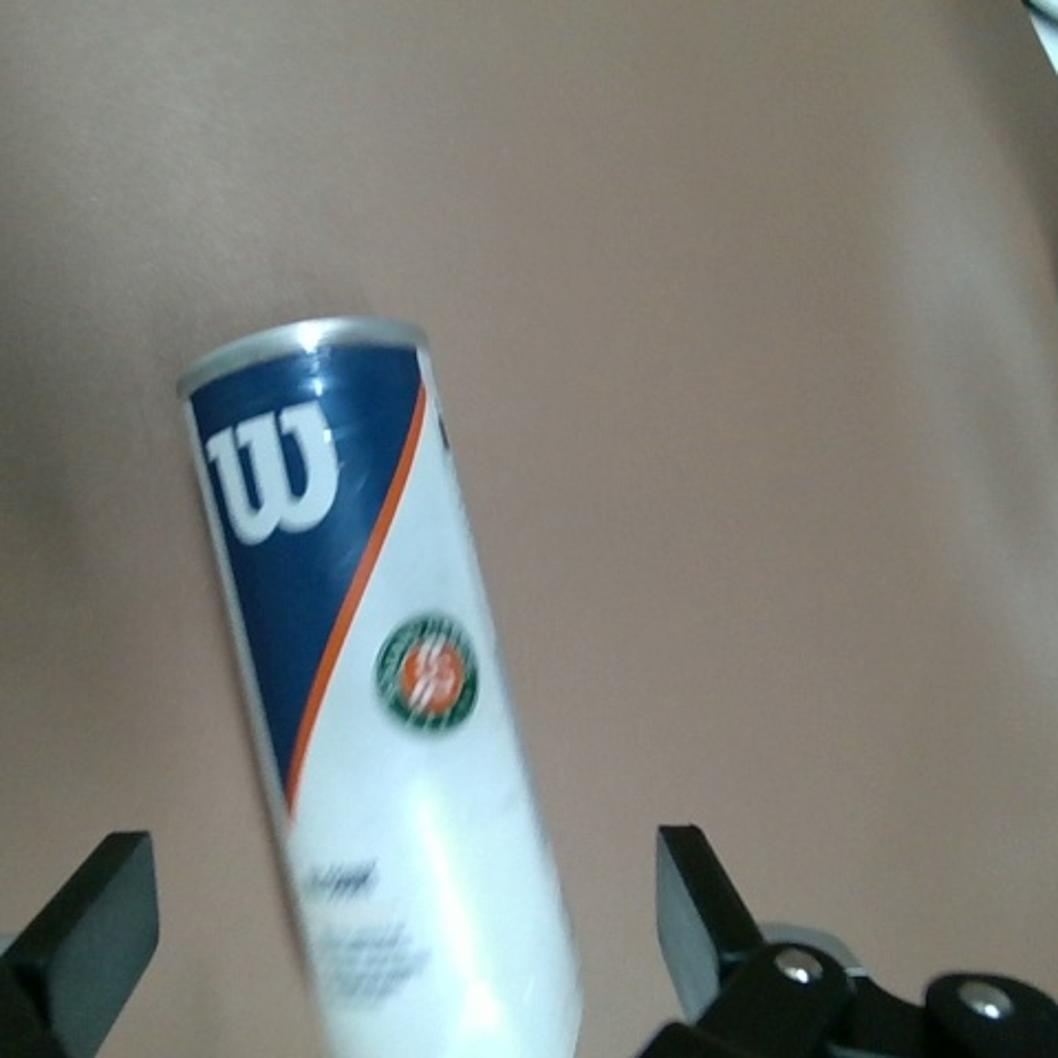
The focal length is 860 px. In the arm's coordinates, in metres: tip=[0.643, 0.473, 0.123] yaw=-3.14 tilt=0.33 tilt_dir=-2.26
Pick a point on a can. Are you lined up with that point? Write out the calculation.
Can: at (384, 704)
Going straight down, the gripper lands at: (387, 814)
Gap right in the image ≈ 0.000 m
Gap up in the image ≈ 0.025 m
Image right, in the arm's axes = (cos(yaw), sin(yaw)) = (cos(-3.14), sin(-3.14)) = (-1.000, -0.002)
Image up, in the arm's axes = (-sin(yaw), cos(yaw)) = (0.002, -1.000)
Move = gap right × image right + gap up × image up = 0.000 × (-1.000, -0.002) + 0.025 × (0.002, -1.000) = (0.000, -0.025) m
Target = tip + move = (0.643, 0.473) + (0.000, -0.025) = (0.643, 0.448) m
Length of the move = √(0.000² + (-0.025)²) = 0.025 m
Lined up (within 0.02 m)? 0.025 ≥ 0.02, so no
